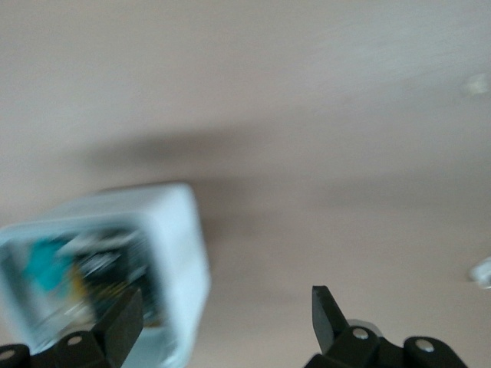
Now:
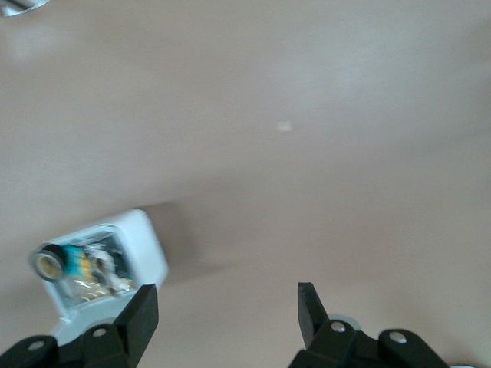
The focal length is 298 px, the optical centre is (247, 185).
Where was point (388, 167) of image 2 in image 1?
out of view
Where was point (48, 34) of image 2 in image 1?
out of view
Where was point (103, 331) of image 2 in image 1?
on the gripper
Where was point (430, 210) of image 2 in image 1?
out of view
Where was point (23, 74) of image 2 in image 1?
out of view
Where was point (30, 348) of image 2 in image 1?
on the gripper
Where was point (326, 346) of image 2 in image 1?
on the gripper
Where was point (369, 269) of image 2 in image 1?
out of view
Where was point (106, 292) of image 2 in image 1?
hidden
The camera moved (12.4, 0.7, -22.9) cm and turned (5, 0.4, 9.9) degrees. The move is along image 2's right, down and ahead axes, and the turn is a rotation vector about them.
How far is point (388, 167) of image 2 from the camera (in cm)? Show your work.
Match in image 1: out of view, so can't triangulate
Depth by eye ≈ 52.8 cm
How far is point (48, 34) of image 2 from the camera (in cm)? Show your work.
Match in image 1: out of view, so can't triangulate
Depth by eye ≈ 50.4 cm
